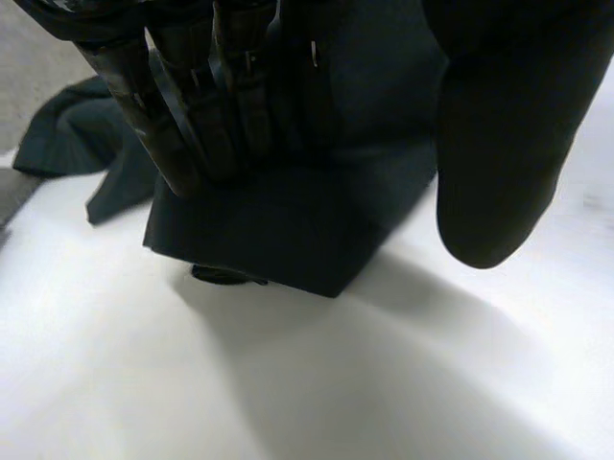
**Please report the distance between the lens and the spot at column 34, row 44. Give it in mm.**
523 mm

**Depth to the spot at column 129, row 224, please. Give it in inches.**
11.3 in

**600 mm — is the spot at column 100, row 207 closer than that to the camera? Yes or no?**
Yes

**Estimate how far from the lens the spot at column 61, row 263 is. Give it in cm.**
27.4 cm

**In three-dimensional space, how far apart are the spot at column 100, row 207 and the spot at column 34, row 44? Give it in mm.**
393 mm

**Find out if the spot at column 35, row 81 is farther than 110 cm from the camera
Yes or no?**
No

